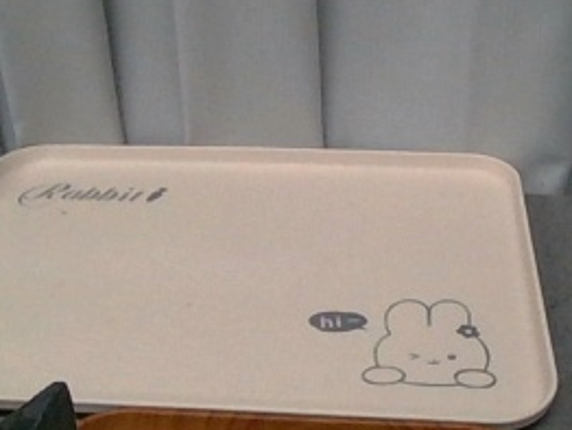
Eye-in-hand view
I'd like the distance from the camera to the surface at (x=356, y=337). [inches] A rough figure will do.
~18 in.
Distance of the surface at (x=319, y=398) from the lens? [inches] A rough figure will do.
~17 in.
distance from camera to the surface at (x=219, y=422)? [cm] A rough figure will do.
~41 cm.
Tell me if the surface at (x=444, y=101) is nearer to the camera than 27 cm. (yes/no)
No.
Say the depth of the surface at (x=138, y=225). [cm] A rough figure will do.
~57 cm.
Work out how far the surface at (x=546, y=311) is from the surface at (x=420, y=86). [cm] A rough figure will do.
~19 cm.
